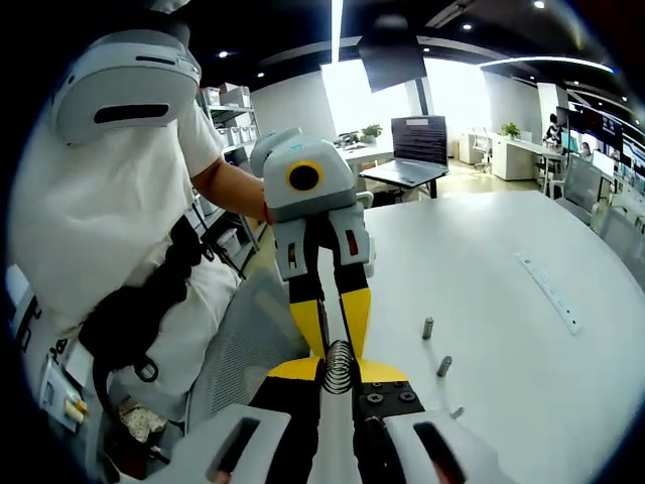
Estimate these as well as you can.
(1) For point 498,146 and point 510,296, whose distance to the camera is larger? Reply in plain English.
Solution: Point 498,146, I'd say.
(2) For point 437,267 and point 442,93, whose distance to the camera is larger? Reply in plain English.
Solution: Point 442,93, I'd say.
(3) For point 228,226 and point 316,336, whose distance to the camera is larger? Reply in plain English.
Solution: Point 228,226, I'd say.
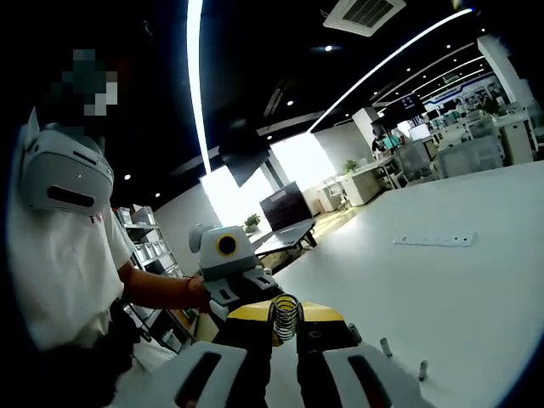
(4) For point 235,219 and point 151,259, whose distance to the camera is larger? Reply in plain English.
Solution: Point 235,219, I'd say.
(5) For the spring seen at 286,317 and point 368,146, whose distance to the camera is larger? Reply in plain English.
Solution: Point 368,146, I'd say.
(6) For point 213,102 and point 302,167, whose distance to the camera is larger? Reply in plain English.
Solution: Point 302,167, I'd say.
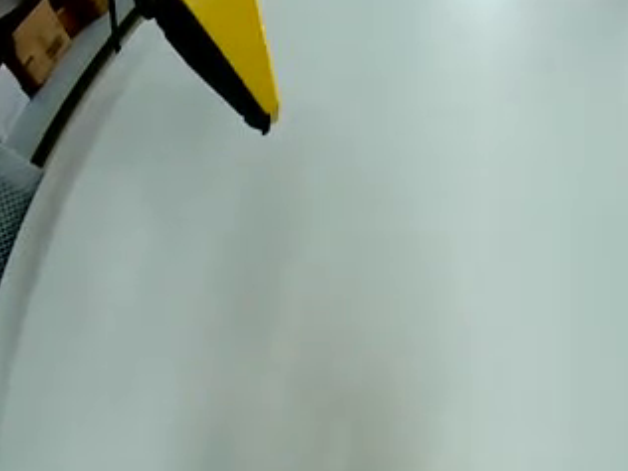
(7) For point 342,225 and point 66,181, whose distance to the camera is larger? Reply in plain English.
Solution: Point 66,181, I'd say.
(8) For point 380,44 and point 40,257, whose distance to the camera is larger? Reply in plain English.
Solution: Point 380,44, I'd say.
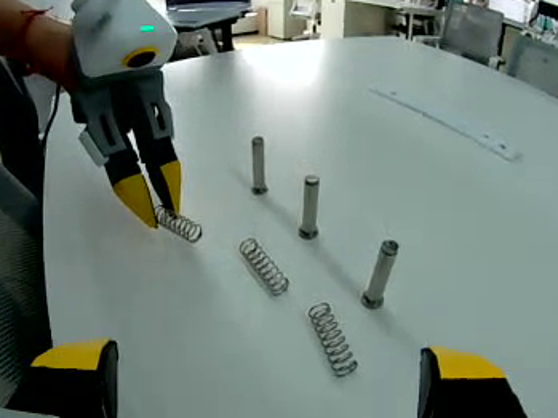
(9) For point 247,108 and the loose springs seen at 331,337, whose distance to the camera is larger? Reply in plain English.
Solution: Point 247,108, I'd say.
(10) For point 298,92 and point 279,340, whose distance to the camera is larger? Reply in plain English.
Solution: Point 298,92, I'd say.
